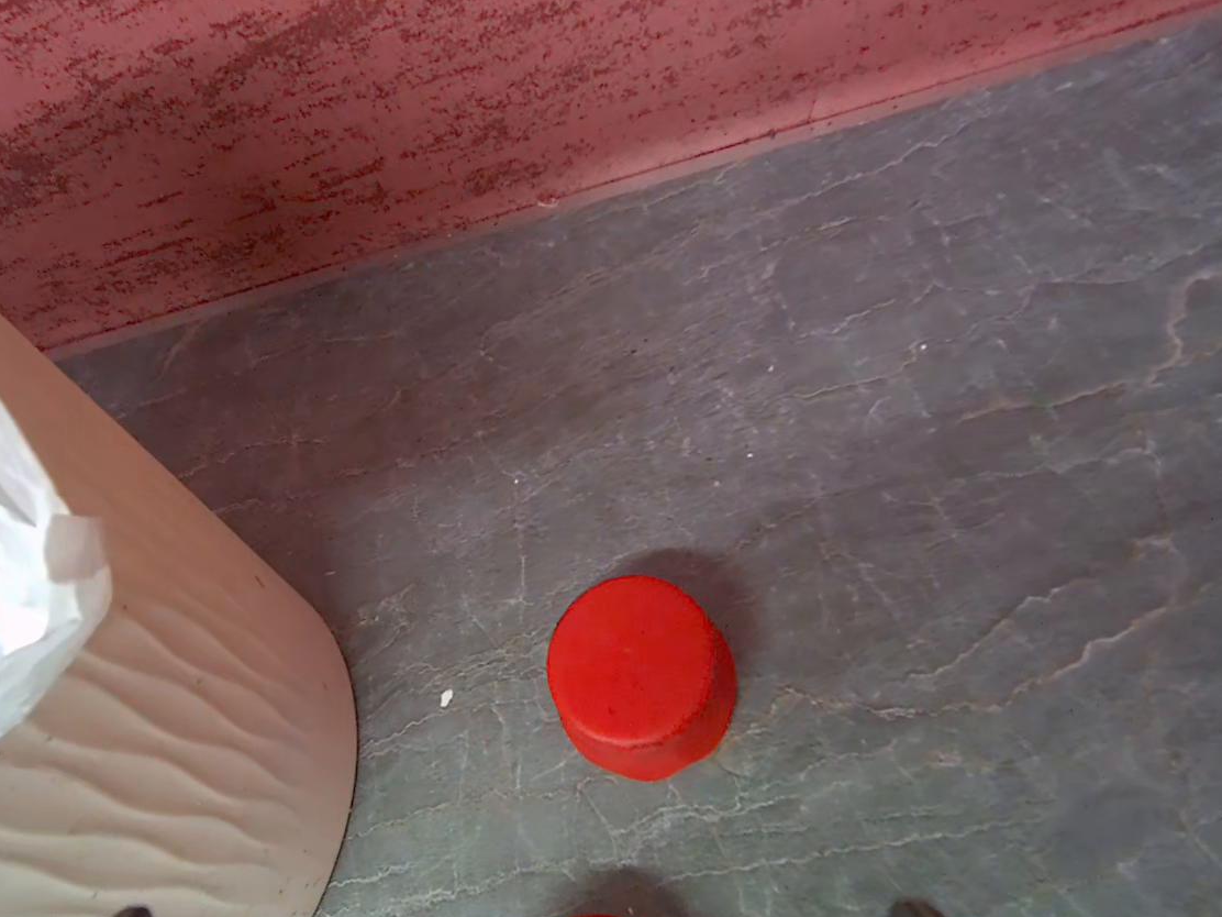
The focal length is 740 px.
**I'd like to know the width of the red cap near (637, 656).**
It's about 0.065 m across.

